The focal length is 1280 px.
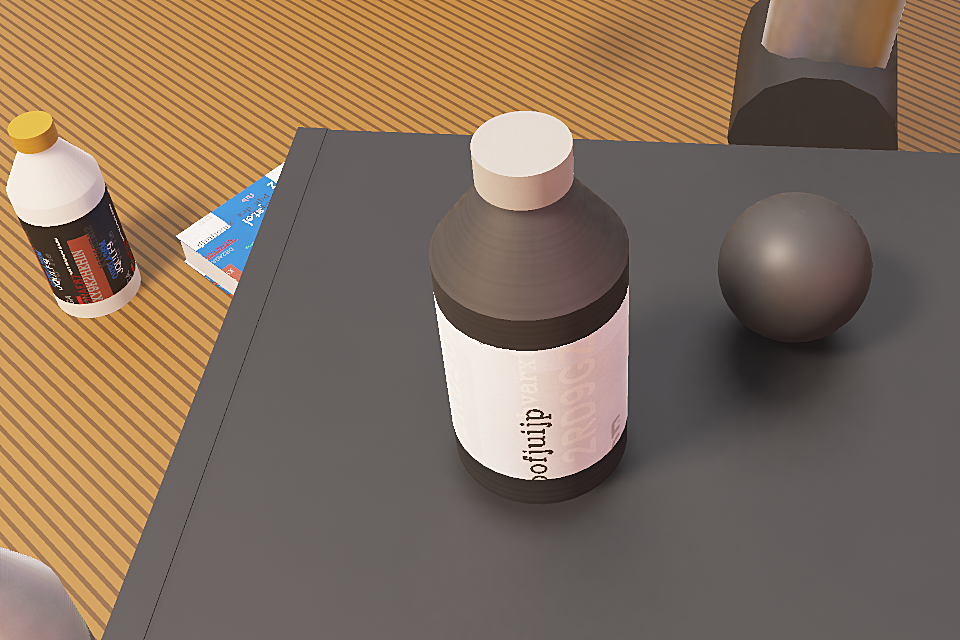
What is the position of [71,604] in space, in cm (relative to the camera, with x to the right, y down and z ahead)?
(-18.5, 12.9, 58.1)

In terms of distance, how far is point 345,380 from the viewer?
502mm

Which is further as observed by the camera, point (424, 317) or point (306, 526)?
point (424, 317)

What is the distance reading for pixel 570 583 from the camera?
0.433 meters

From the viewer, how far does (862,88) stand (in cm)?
80.3

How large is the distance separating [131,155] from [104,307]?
18.5cm

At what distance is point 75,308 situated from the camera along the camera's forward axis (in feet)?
3.110

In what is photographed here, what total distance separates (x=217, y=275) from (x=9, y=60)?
394 millimetres

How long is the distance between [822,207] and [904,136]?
60.4 centimetres

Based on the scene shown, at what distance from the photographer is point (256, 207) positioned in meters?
0.982

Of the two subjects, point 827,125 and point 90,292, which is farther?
point 90,292

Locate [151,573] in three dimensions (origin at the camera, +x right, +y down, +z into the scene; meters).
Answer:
(-0.115, 0.088, 0.448)

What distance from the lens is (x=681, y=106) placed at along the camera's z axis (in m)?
1.069

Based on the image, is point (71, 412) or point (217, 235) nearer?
point (71, 412)

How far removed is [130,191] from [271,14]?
259 mm

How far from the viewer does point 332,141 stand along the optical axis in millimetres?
603

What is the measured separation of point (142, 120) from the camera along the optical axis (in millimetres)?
1113

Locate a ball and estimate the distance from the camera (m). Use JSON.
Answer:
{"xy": [795, 267], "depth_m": 0.457}
